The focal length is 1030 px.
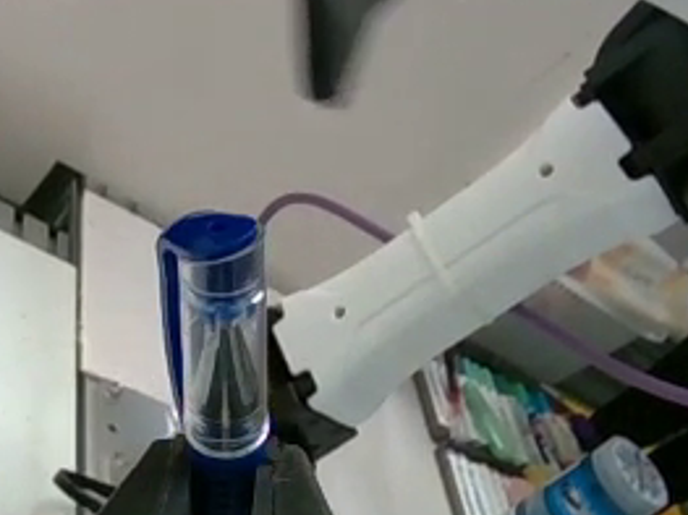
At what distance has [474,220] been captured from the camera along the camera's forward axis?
1.628 ft

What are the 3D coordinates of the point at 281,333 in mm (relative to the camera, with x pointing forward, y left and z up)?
(519, 32, -39)

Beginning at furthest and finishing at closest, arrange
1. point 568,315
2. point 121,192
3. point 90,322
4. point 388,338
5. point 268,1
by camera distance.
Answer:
point 568,315, point 121,192, point 268,1, point 90,322, point 388,338

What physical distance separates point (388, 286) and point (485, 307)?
48 mm

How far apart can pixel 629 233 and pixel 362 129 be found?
1.261 feet

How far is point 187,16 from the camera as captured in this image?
742mm

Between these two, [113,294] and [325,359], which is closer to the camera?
[325,359]

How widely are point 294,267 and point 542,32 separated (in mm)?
286

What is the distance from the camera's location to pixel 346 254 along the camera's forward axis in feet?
3.017

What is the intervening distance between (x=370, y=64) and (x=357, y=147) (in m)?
0.076

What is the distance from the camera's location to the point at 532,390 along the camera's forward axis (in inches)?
44.99

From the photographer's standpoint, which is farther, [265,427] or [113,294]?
[113,294]

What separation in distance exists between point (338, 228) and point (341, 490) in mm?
234

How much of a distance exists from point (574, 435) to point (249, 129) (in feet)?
1.798

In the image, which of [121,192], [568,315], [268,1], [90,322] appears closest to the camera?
[90,322]

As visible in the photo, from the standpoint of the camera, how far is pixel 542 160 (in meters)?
0.489

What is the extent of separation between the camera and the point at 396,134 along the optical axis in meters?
0.850

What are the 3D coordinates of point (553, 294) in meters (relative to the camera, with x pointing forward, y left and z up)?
(1.040, -0.207, -0.038)

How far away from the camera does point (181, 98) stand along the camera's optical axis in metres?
0.785

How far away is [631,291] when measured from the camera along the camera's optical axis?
1.048 meters

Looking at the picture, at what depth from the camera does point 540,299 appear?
105.0 cm

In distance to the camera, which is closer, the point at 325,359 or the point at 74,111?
the point at 325,359

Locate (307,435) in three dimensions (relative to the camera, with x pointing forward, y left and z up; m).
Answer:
(0.514, 0.019, -0.090)
